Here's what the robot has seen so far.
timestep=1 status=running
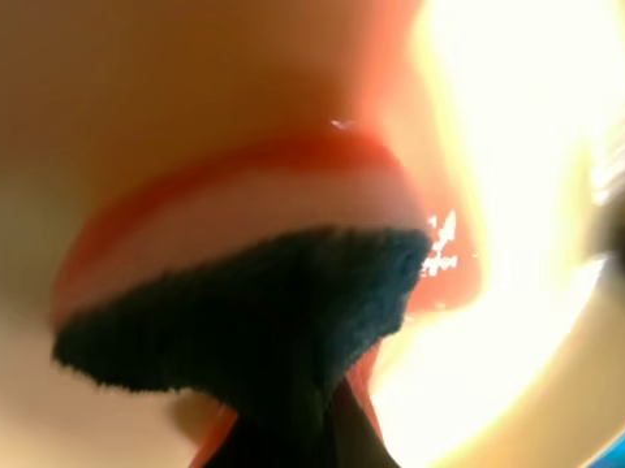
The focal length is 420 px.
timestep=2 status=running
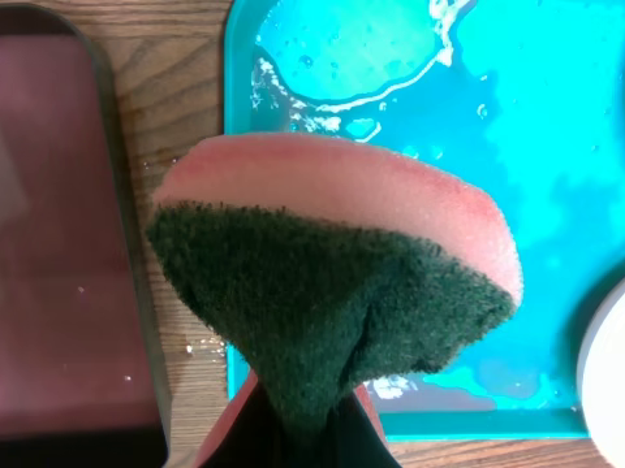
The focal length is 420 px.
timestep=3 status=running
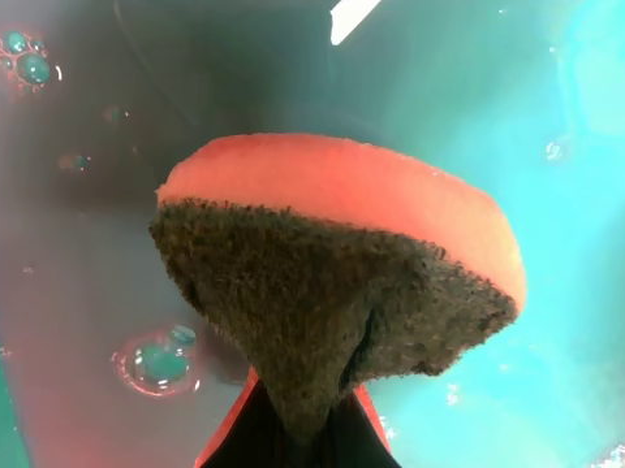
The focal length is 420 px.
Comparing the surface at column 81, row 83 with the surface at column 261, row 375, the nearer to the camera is the surface at column 261, row 375.
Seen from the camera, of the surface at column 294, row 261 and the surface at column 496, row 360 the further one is the surface at column 496, row 360.
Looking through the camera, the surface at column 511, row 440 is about 15.0 cm away.
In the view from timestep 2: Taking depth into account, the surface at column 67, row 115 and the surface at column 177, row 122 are 5.9 cm apart.
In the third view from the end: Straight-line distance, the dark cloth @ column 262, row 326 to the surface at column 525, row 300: 6.6 cm.
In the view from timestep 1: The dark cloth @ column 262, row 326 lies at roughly 7.4 cm from the camera.
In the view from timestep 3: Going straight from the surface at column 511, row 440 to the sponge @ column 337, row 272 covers 12.8 cm.
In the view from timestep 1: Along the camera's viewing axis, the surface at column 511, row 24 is 7.3 cm out.
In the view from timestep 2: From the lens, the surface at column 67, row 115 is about 22.4 cm away.
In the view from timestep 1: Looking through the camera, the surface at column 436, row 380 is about 11.3 cm away.
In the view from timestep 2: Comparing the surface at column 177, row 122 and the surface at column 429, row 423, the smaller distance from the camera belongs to the surface at column 177, row 122.
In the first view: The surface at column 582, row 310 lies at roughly 10.4 cm from the camera.
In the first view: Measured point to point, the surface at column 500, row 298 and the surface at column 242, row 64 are 7.8 cm apart.
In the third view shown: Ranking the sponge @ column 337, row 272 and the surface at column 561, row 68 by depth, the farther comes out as the surface at column 561, row 68.
